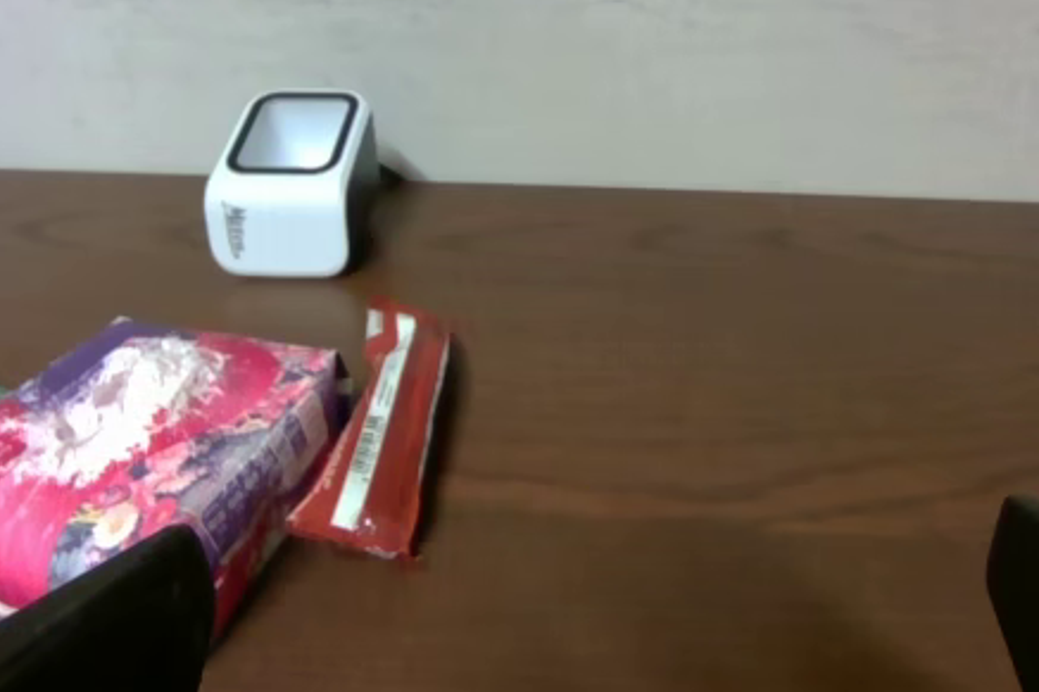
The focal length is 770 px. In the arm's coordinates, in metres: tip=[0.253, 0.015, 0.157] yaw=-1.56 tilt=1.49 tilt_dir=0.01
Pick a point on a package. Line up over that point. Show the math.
Package: at (169, 426)
Where the gripper would land: below the picture
Offset right in the picture ≈ -0.153 m
Offset up in the picture ≈ 0.156 m
Picture right, in the arm's axes = (cos(yaw), sin(yaw)) = (cos(-1.56), sin(-1.56)) = (0.011, -1.000)
Picture up, in the arm's axes = (-sin(yaw), cos(yaw)) = (1.000, 0.011)
Move = offset right × picture right + offset up × picture up = -0.153 × (0.011, -1.000) + 0.156 × (1.000, 0.011) = (0.154, 0.155) m
Target = tip + move = (0.253, 0.015) + (0.154, 0.155) = (0.407, 0.170) m
Distance to move = √(0.154² + 0.155²) = 0.218 m
Lined up before the move (within 0.02 m)? 0.218 ≥ 0.02, so no
